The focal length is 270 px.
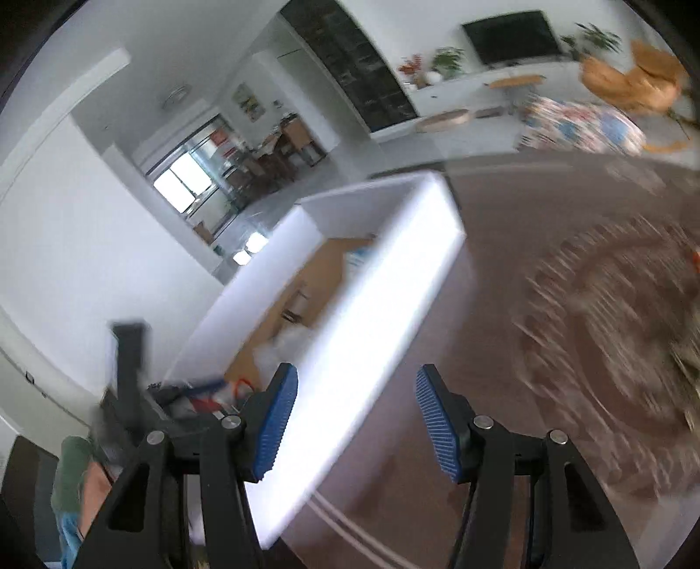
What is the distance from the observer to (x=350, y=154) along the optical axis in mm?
3213

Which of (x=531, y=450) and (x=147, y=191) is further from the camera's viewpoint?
(x=147, y=191)

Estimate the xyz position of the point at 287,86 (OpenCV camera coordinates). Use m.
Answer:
(-1.018, -3.265, 3.065)

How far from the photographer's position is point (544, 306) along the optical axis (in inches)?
8.21

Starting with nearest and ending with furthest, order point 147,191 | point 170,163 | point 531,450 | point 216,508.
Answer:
point 216,508 → point 531,450 → point 147,191 → point 170,163

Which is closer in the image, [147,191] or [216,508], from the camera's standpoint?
[216,508]

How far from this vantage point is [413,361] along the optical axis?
25.9 cm

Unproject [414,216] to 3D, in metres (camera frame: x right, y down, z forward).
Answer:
(0.064, -0.090, 0.274)

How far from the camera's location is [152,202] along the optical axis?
95.40 inches

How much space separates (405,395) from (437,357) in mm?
47

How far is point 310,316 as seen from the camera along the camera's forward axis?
15.61 inches

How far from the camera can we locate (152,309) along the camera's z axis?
1582 millimetres

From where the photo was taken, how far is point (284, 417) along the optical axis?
94 mm

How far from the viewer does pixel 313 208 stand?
1.552 feet

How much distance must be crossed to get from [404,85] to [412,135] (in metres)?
0.626

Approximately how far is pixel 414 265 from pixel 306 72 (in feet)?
14.097

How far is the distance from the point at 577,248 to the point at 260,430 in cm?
32.3

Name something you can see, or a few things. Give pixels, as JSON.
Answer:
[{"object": "blurred rug", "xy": [613, 331]}]
